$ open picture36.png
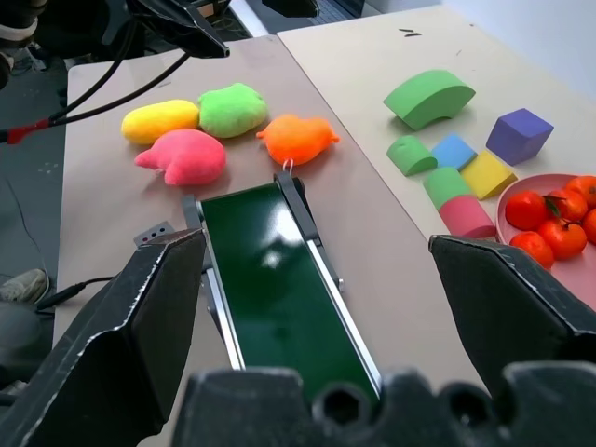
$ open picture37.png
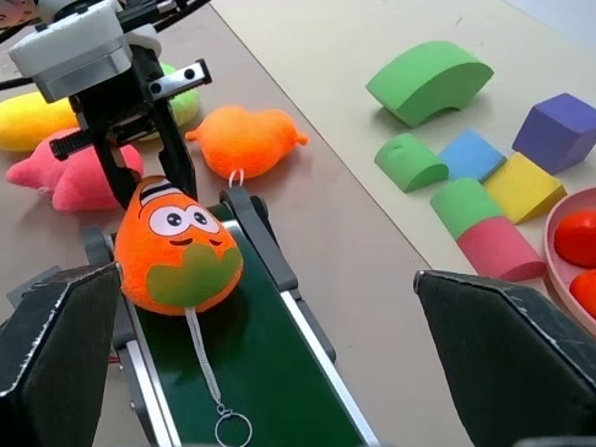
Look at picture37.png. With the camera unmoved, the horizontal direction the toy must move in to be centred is left.
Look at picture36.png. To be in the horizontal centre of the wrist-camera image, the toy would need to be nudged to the right.
